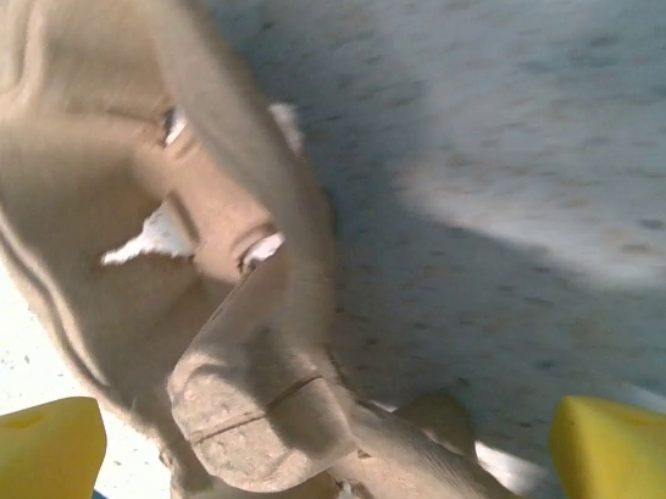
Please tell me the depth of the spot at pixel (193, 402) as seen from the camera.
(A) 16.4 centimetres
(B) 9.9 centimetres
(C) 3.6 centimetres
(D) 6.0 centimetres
(B) 9.9 centimetres
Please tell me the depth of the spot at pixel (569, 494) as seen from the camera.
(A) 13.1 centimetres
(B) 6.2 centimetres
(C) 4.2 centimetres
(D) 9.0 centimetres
(D) 9.0 centimetres
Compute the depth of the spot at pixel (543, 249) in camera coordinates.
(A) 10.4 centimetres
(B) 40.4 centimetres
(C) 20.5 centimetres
(A) 10.4 centimetres
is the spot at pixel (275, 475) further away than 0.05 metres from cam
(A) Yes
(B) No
(A) Yes
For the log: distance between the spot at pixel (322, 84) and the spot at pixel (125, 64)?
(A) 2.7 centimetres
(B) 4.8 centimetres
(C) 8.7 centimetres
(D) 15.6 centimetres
(B) 4.8 centimetres
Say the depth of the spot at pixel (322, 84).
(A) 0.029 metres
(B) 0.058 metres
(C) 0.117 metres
(C) 0.117 metres
